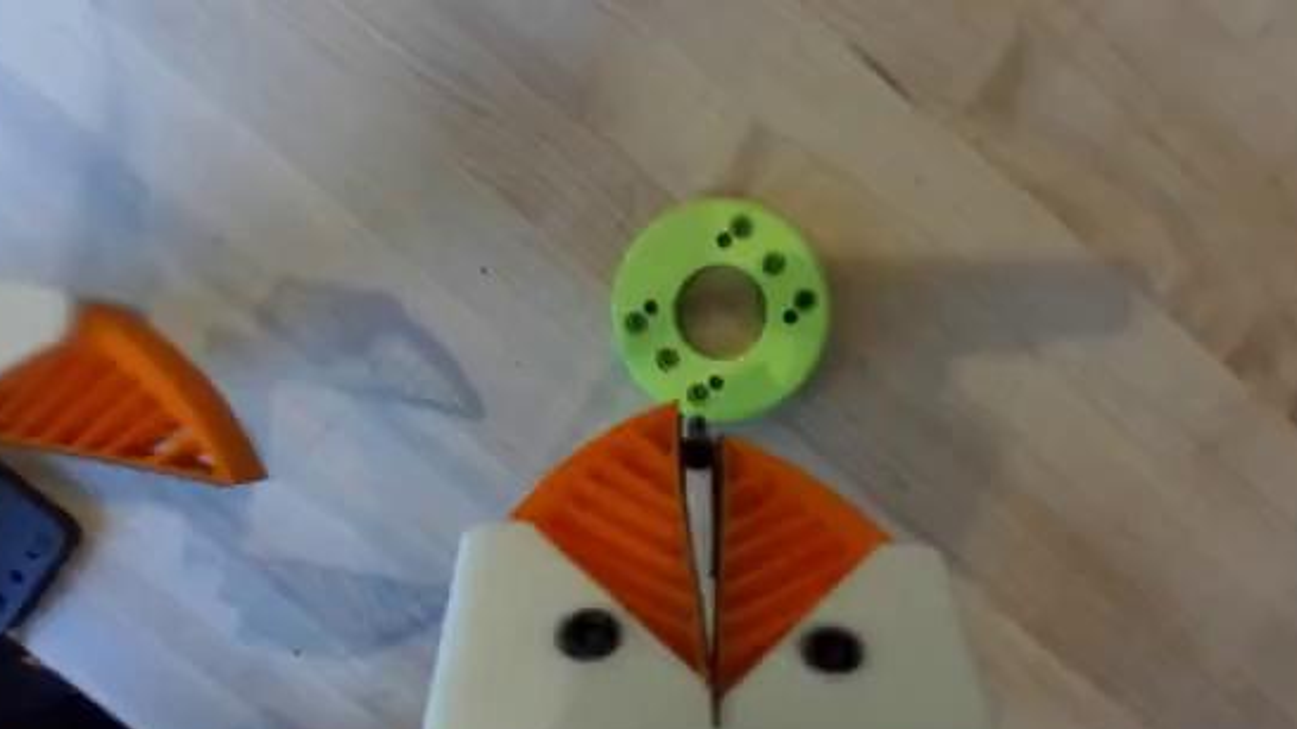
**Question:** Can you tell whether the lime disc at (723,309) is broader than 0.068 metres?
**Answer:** Yes

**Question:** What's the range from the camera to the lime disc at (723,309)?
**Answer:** About 36.4 centimetres

